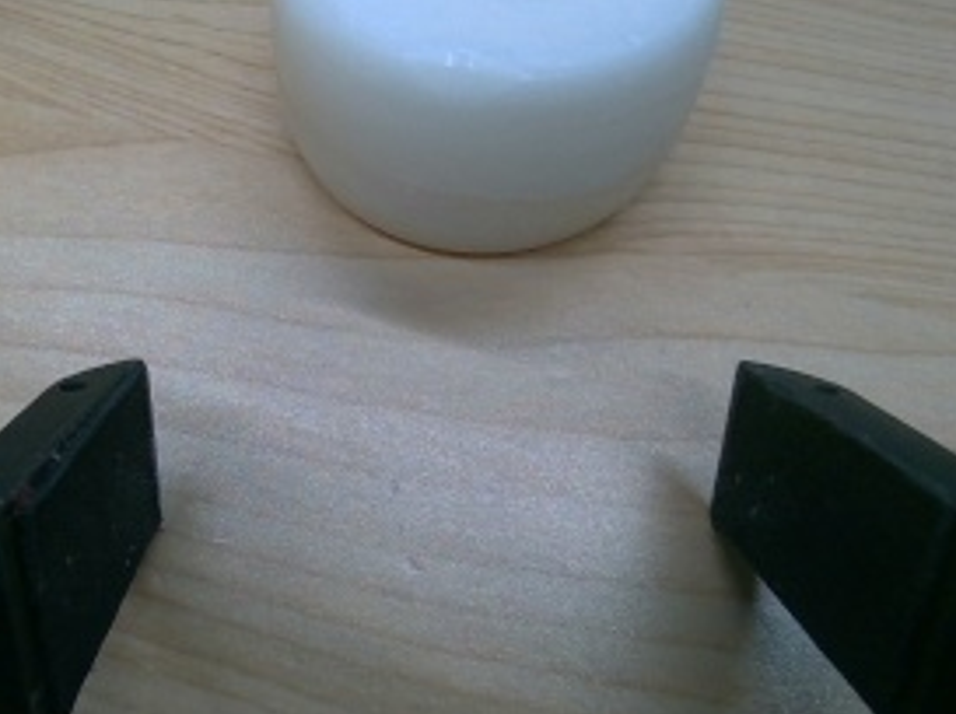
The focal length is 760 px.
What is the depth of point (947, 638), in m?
0.062
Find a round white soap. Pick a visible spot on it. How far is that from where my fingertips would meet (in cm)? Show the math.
Where the fingertips would meet: pixel (433, 425), depth: about 11.2 cm
Round white soap: pixel (492, 78), depth: about 9.4 cm
Ahead = object depth - fingertip depth = 9.4 - 11.2 = -1.8 cm
Right of the fingertips: about 0.6 cm
Down from the fingertips: about -4.4 cm
Distance = sqrt(ahead^2 + right^2 + down^2) = sqrt((-1.8)^2 + 0.6^2 + (-4.4)^2) = 4.8 cm
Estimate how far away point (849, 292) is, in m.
0.121
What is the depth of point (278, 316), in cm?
11.8
